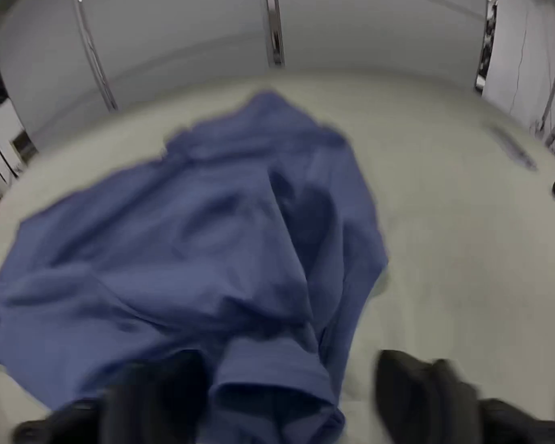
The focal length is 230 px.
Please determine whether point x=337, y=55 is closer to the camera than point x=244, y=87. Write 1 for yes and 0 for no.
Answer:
0
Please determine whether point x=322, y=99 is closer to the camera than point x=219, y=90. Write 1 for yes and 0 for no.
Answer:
1
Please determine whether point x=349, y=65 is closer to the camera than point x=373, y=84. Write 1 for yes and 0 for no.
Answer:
0
